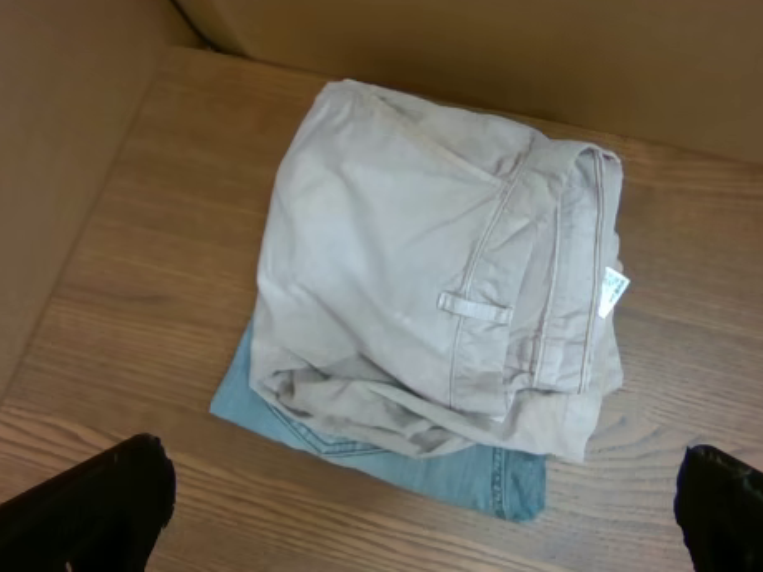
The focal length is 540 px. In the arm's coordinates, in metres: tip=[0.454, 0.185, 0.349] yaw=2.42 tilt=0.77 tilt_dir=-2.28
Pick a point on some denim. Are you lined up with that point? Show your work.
Denim: pixel (486, 479)
Going straight down, the gripper lands at: (428, 455)
Error right in the image ≈ 0.043 m
Error up in the image ≈ -0.017 m
Image right, in the arm's axes = (cos(yaw), sin(yaw)) = (cos(2.42), sin(2.42)) = (-0.751, 0.661)
Image up, in the arm's axes = (-sin(yaw), cos(yaw)) = (-0.661, -0.751)
Move = error right × image right + error up × image up = 0.043 × (-0.751, 0.661) + (-0.017) × (-0.661, -0.751) = (-0.021, 0.041) m
Goal = tip + move = (0.454, 0.185) + (-0.021, 0.041) = (0.433, 0.226) m
Distance to move = √((-0.021)² + 0.041²) = 0.046 m
Lined up (within 0.02 m)? 0.046 ≥ 0.02, so no
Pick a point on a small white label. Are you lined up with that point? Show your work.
Small white label: pixel (616, 281)
Going straight down, the gripper lands at: (428, 455)
Error right in the image ≈ 0.144 m
Error up in the image ≈ 0.128 m
Image right, in the arm's axes = (cos(yaw), sin(yaw)) = (cos(2.42), sin(2.42)) = (-0.751, 0.661)
Image up, in the arm's axes = (-sin(yaw), cos(yaw)) = (-0.661, -0.751)
Move = error right × image right + error up × image up = 0.144 × (-0.751, 0.661) + 0.128 × (-0.661, -0.751) = (-0.193, -0.001) m
Goal = tip + move = (0.454, 0.185) + (-0.193, -0.001) = (0.261, 0.184) m
Distance to move = √((-0.193)² + (-0.001)²) = 0.193 m
Lined up (within 0.02 m)? 0.193 ≥ 0.02, so no
